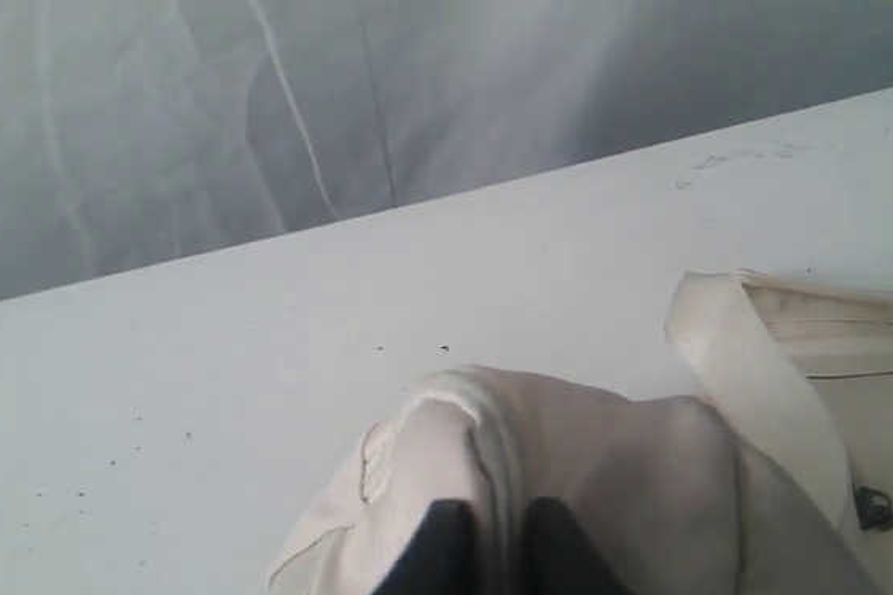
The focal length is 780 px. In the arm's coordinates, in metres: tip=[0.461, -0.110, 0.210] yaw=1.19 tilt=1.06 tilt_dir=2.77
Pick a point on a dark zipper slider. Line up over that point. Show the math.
Dark zipper slider: at (874, 508)
Going straight down, the gripper lands at: (496, 555)
Error right in the picture ≈ 0.140 m
Error up in the picture ≈ 0.092 m
Picture right, in the arm's axes = (cos(yaw), sin(yaw)) = (cos(1.19), sin(1.19)) = (0.372, 0.928)
Picture up, in the arm's axes = (-sin(yaw), cos(yaw)) = (-0.928, 0.372)
Move = error right * picture right + error up * picture up = 0.140 * (0.372, 0.928) + 0.092 * (-0.928, 0.372) = (-0.033, 0.164) m
Target = tip + move = (0.461, -0.110) + (-0.033, 0.164) = (0.428, 0.054) m
Distance to move = sqrt((-0.033)^2 + 0.164^2) = 0.167 m
Lined up before the move (within 0.02 m)? 0.167 >= 0.02, so no
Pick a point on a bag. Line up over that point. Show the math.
Bag: at (863, 390)
Going straight down, the gripper lands at: (496, 555)
Error right in the picture ≈ 0.152 m
Error up in the picture ≈ 0.145 m
Picture right, in the arm's axes = (cos(yaw), sin(yaw)) = (cos(1.19), sin(1.19)) = (0.372, 0.928)
Picture up, in the arm's axes = (-sin(yaw), cos(yaw)) = (-0.928, 0.372)
Move = error right * picture right + error up * picture up = 0.152 * (0.372, 0.928) + 0.145 * (-0.928, 0.372) = (-0.078, 0.195) m
Target = tip + move = (0.461, -0.110) + (-0.078, 0.195) = (0.383, 0.085) m
Distance to move = sqrt((-0.078)^2 + 0.195^2) = 0.210 m
Lined up before the move (within 0.02 m)? 0.210 >= 0.02, so no
